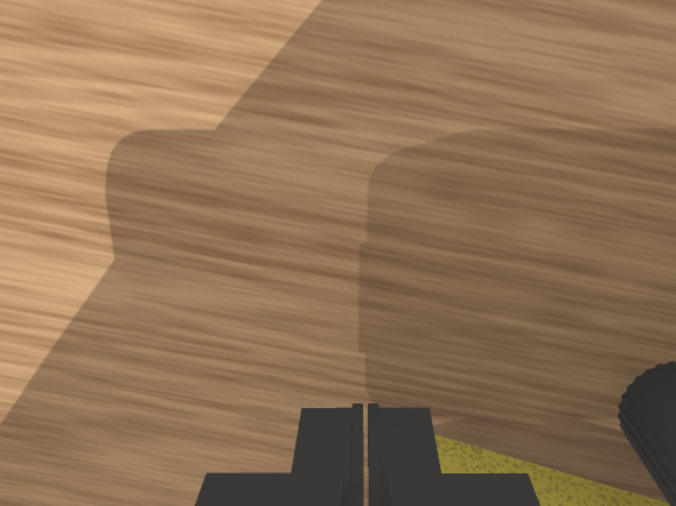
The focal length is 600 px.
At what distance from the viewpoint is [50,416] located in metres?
0.139

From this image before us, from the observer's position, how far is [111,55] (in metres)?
0.112

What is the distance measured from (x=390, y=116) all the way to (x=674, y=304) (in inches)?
2.72

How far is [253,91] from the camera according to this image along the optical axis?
0.113m

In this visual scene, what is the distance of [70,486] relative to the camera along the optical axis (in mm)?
145

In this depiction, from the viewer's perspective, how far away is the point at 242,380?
133mm

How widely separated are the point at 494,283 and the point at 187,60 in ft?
0.242

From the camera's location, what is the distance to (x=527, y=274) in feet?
0.396

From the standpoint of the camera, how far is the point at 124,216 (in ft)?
0.400

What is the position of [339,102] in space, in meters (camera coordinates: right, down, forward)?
(0.000, -0.028, 0.112)

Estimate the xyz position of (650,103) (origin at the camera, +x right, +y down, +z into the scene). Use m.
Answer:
(0.057, -0.027, 0.109)

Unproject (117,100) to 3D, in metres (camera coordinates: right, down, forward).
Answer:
(-0.042, -0.029, 0.115)

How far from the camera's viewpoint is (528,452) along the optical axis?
0.440 feet

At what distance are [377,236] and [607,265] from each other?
0.152ft

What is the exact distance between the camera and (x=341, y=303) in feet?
0.411
